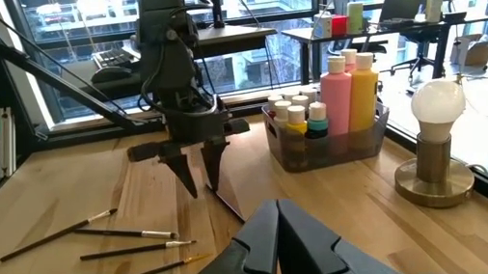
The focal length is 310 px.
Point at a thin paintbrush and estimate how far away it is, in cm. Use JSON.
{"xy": [111, 212], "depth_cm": 46.0}
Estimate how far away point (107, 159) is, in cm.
62.6
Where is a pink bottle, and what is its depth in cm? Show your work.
Position in the image: (336, 80)
Edges: (336, 56), (336, 134)
Apparent span = 134 − 56 = 78 px
Real span ≈ 12.5 cm
Distance from the camera = focal length × real span / apparent span = 310 × 12.5 / 78 = 49.7 cm
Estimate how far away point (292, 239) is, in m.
0.081
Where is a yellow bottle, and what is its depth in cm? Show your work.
Position in the image: (364, 94)
Edges: (362, 130), (364, 53)
Apparent span = √((364 − 362)² + (130 − 53)²) = 77 px
Real span ≈ 12.4 cm
Distance from the camera = focal length × real span / apparent span = 310 × 12.4 / 77 = 49.9 cm
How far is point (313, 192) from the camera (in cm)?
46.4
